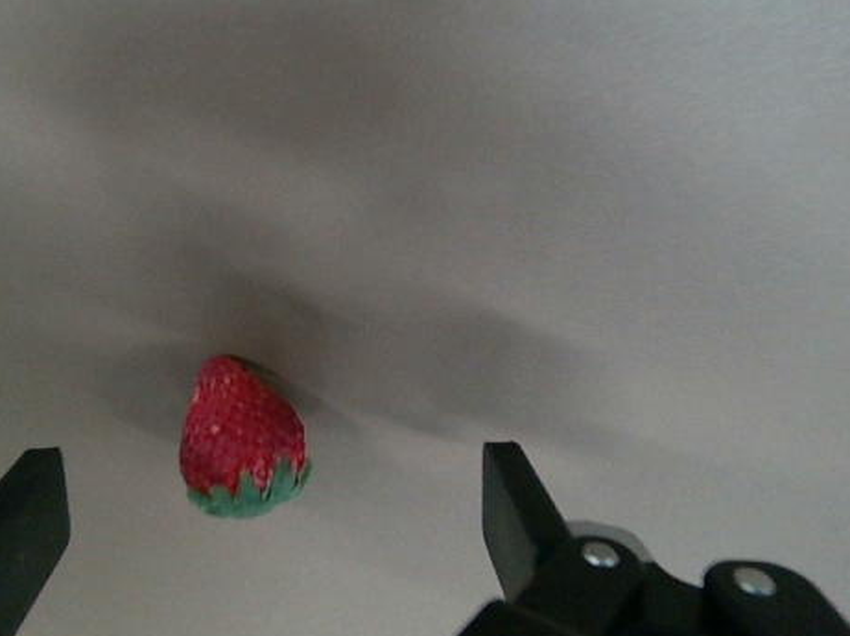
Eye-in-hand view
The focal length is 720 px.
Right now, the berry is 16 mm from the gripper tips.
